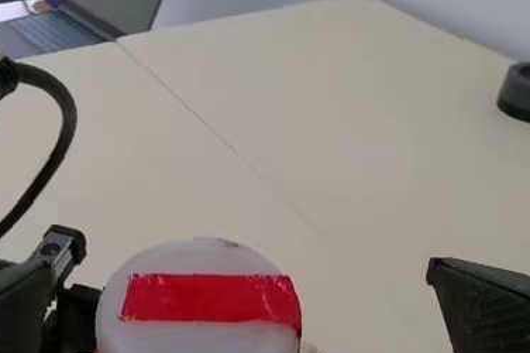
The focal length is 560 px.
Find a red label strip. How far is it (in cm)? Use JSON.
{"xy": [216, 298], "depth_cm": 10.3}
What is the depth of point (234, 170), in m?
0.473
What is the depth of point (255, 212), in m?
0.430
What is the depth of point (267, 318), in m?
0.101
